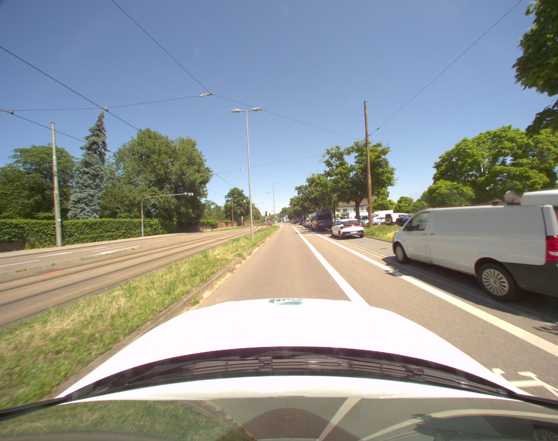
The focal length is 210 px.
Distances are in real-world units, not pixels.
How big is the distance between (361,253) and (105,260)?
1263cm

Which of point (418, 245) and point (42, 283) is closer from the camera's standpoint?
point (418, 245)

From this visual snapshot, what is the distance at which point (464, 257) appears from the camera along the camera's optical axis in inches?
175

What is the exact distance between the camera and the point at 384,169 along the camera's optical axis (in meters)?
18.3

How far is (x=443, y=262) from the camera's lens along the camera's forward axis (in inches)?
200

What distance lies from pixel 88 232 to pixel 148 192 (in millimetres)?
12148

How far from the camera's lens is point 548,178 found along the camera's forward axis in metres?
27.8

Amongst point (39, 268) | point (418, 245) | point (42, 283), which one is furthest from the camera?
point (39, 268)

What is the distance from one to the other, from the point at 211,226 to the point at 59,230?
38.1m

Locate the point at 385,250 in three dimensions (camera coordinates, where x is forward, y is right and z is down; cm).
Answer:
(952, 467, 141)

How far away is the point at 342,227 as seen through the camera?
15304 millimetres

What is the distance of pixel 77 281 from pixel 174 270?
3.17 metres

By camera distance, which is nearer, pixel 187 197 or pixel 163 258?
pixel 163 258

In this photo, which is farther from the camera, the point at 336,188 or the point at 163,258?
the point at 336,188

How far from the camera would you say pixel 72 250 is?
15.8m

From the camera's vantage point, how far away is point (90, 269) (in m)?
8.44

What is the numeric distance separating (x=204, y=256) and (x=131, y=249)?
10153 mm

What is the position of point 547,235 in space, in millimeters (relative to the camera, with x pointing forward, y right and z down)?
(3061, 3874, 230)

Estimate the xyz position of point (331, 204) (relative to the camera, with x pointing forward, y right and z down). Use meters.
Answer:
(31.15, 7.22, -2.18)

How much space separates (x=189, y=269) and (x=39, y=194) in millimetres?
33551

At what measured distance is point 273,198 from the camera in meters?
48.2

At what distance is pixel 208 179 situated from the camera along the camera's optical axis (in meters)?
37.9

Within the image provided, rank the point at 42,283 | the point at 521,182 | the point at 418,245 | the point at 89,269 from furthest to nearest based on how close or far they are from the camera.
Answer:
1. the point at 521,182
2. the point at 89,269
3. the point at 42,283
4. the point at 418,245
